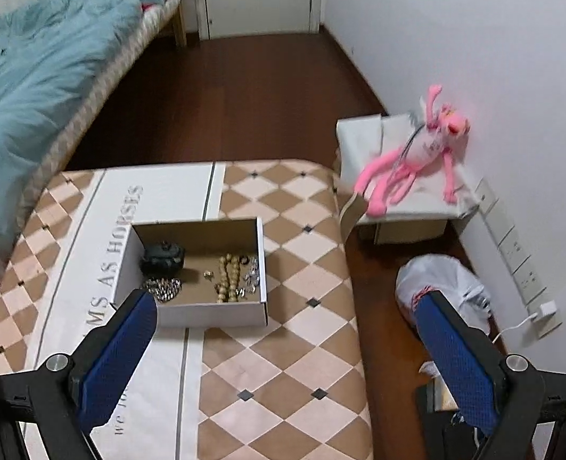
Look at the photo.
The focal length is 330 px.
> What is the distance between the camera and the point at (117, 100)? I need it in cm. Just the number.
161.4
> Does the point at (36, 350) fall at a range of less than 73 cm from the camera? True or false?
True
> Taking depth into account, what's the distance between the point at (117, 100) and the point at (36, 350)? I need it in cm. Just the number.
166.9
